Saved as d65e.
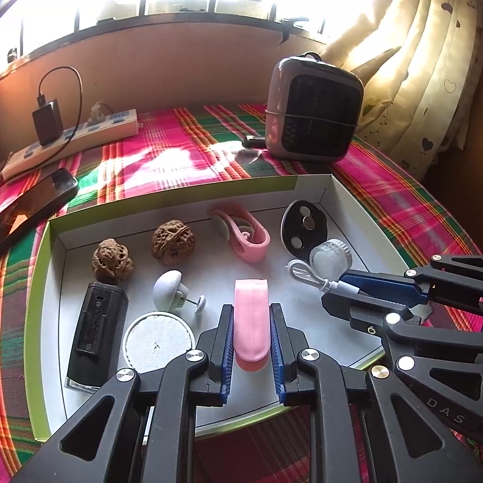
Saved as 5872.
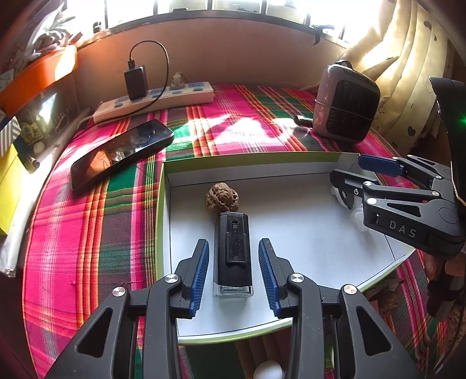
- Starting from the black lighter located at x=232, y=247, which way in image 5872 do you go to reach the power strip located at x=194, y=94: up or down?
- up
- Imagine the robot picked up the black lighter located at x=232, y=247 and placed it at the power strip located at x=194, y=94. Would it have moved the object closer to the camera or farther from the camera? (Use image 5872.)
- farther
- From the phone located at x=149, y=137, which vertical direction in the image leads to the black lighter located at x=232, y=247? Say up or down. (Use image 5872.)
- down
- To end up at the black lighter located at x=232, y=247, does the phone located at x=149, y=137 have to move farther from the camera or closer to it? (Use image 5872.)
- closer
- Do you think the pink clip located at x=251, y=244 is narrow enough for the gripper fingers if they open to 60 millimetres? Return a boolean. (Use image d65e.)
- true
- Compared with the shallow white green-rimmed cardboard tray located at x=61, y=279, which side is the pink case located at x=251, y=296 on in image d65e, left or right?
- right
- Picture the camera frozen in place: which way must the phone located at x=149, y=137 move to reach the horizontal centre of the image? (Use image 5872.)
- right
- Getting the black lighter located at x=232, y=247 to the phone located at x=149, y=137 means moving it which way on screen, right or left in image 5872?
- left
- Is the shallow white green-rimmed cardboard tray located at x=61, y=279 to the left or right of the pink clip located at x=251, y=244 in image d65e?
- left
